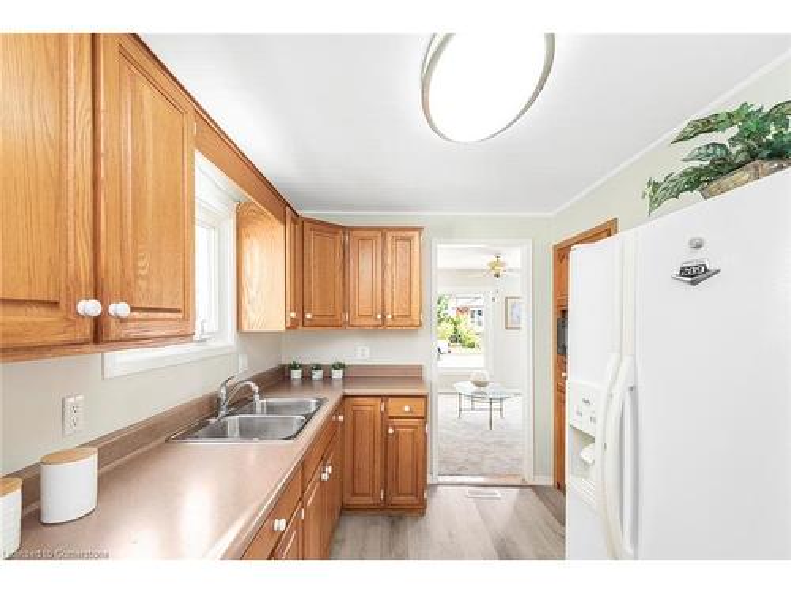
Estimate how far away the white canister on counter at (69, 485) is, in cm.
85.2
